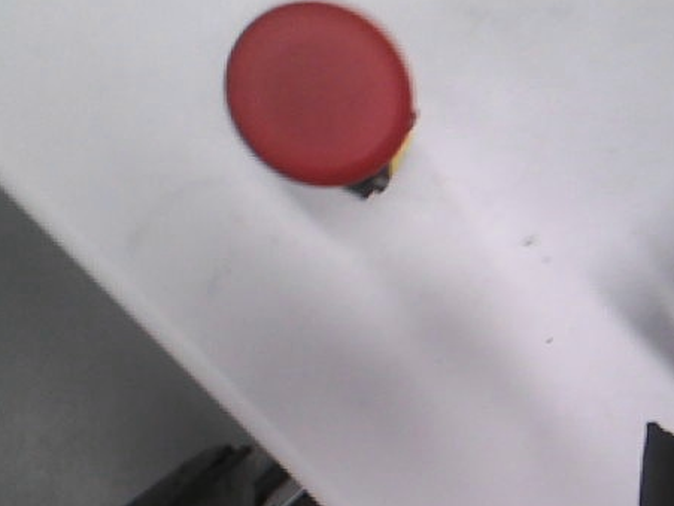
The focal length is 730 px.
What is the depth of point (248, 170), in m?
0.220
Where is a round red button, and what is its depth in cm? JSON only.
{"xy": [318, 81], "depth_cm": 14.8}
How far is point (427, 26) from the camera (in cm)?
22.3
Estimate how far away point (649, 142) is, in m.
0.236
